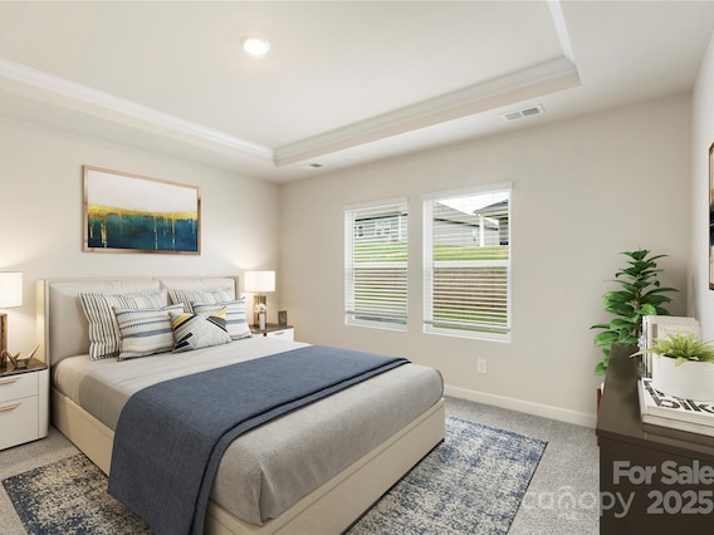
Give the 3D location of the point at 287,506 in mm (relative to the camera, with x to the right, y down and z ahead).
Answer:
(-279, 954, 1521)

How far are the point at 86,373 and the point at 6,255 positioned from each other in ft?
4.12

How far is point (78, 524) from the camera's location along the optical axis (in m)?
1.84

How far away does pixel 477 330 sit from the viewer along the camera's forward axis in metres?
3.72

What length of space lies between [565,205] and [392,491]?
2.53 metres

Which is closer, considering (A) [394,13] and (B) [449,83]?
(A) [394,13]

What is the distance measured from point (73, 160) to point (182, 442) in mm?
2922

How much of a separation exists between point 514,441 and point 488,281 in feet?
4.54

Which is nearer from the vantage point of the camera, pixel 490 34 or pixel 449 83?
pixel 490 34

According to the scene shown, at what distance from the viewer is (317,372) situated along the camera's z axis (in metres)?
2.44

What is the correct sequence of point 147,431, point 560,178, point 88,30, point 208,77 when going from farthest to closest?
point 560,178
point 208,77
point 88,30
point 147,431

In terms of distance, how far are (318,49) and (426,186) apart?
1899 mm

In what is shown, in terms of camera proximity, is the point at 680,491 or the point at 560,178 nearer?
the point at 680,491

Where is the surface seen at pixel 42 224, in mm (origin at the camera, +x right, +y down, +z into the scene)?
(-2626, -360, 3098)

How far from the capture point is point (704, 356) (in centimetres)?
126

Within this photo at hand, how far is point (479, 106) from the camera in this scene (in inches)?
117

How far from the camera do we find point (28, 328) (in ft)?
9.91

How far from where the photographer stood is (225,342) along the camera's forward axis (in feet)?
11.1

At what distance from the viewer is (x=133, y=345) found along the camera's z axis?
9.60 ft

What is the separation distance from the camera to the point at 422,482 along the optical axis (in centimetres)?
229

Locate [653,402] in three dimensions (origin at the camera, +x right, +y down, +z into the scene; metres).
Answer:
(0.93, 0.43, 1.26)

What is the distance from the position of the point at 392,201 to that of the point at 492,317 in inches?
61.4

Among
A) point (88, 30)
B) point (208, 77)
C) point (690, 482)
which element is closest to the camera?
point (690, 482)
